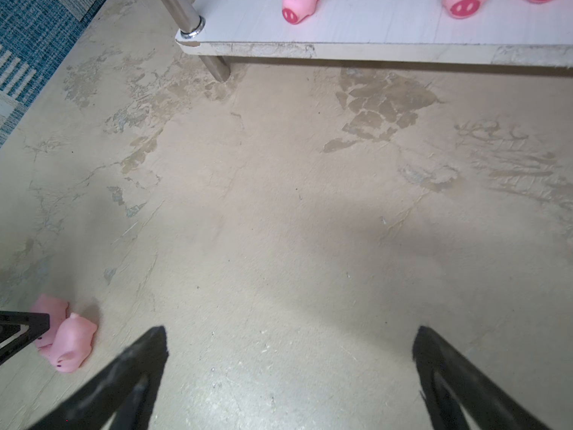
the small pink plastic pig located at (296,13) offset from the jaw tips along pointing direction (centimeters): 21.1
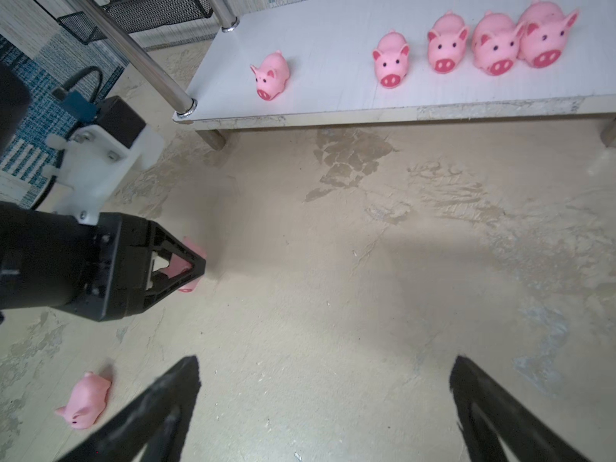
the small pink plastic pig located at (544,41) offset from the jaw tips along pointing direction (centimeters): 17.3
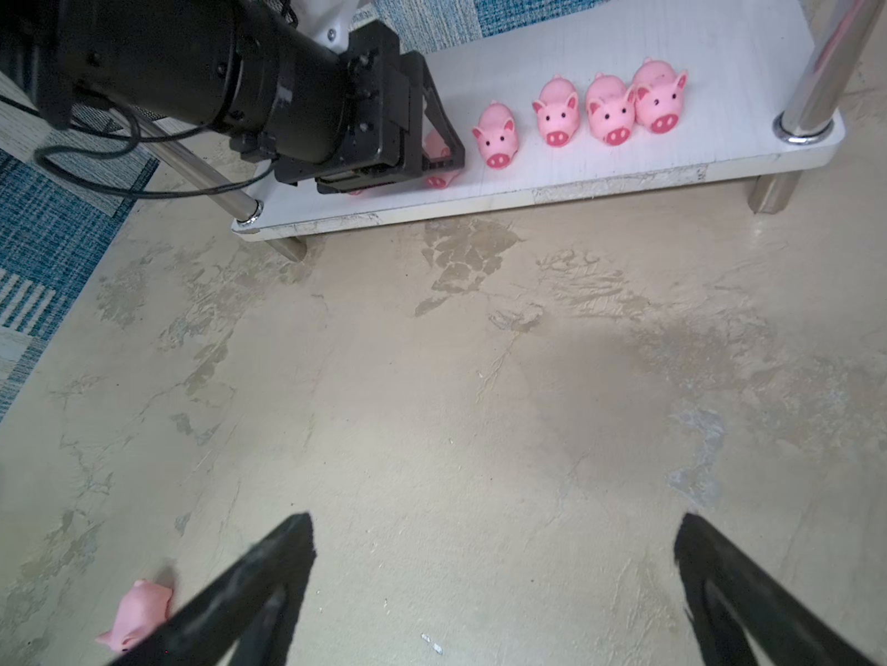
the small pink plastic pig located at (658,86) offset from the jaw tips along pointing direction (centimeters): 22.5
